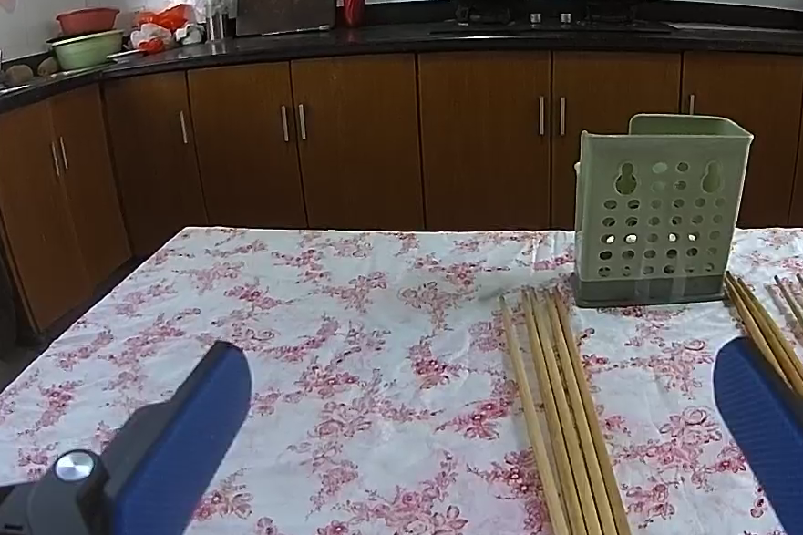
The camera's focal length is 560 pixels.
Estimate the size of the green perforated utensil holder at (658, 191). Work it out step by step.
Physical size ~ 15.0 cm
Edge pixels: (661, 302), (665, 115)
Apparent size = sqrt((665 - 661)**2 + (302 - 115)**2) = 187 px
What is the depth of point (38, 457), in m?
0.231
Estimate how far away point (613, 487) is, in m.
0.249
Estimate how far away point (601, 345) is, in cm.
37.6
